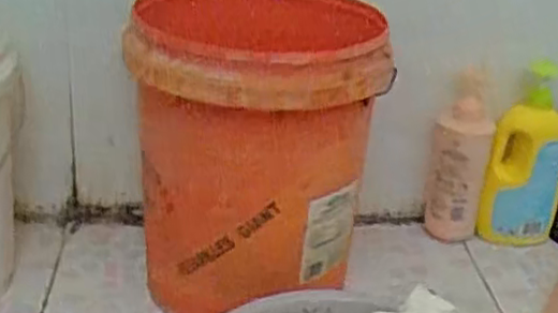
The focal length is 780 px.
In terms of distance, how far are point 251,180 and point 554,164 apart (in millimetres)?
531

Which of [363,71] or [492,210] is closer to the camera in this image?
[363,71]

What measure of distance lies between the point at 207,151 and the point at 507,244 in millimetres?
596

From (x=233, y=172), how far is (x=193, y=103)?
0.364 ft

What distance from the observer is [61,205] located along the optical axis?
1.11 meters

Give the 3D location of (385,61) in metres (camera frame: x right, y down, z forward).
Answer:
(0.122, -0.108, 0.884)

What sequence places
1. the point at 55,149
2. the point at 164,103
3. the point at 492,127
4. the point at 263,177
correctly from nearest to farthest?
the point at 164,103 < the point at 263,177 < the point at 55,149 < the point at 492,127

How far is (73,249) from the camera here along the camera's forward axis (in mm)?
1031

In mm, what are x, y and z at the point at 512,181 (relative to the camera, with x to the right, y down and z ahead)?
(355, 38, 1172)

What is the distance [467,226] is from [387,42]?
0.45 m

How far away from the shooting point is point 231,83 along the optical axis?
2.421 feet

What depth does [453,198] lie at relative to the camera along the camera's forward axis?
1.16 m

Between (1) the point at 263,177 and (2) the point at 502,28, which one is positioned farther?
(2) the point at 502,28

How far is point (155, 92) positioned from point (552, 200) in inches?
26.84

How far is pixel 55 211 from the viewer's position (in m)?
1.15

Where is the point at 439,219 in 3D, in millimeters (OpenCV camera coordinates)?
(245, 96, 1178)

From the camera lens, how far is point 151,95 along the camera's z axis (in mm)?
802

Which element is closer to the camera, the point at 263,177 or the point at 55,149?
the point at 263,177

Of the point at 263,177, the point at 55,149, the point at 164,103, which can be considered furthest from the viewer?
the point at 55,149

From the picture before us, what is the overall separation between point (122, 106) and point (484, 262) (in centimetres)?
61.8

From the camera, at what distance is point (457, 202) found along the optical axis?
3.843 ft

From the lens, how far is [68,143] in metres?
1.02

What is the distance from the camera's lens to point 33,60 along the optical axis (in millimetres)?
918
